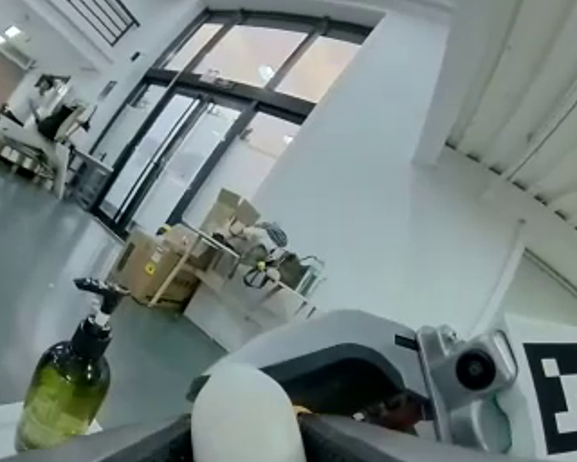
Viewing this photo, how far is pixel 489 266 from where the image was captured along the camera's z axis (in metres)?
2.088

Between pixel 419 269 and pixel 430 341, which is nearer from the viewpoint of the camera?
pixel 430 341

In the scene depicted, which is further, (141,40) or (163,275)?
(141,40)

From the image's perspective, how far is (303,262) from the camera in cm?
178.6

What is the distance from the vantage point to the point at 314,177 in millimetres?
2657

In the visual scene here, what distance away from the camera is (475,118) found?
1.939m

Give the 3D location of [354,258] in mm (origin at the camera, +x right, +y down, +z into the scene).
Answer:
(568, 231, 2346)

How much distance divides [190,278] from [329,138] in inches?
75.21

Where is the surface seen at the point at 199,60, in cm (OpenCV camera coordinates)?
(-135.5, -285.0, 409.3)

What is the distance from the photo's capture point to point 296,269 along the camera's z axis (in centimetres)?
168.8

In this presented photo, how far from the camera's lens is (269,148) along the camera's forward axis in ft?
10.763

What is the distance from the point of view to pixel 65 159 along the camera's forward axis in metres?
3.129

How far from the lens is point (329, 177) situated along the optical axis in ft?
8.607

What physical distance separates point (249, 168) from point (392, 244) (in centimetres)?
183.7

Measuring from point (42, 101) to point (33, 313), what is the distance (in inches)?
197.70

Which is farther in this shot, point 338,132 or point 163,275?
point 338,132

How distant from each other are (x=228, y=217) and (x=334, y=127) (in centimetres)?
148.4

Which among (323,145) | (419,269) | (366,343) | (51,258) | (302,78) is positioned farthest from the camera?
(302,78)

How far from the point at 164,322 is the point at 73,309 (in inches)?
30.39

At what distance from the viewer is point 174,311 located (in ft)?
7.098

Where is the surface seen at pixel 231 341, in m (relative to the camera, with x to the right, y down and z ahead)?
(-0.462, 0.923, 2.112)

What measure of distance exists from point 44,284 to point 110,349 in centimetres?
59.2

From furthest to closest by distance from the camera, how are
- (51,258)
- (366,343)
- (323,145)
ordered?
(323,145) → (51,258) → (366,343)
